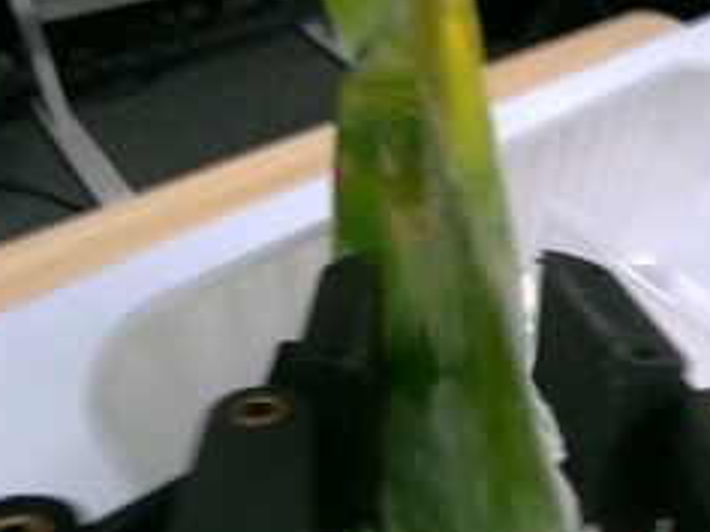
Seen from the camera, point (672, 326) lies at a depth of 0.26 meters.
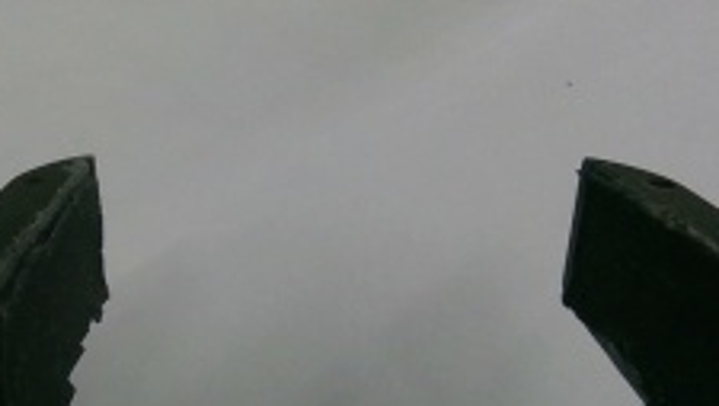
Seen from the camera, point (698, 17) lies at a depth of 0.25 meters.
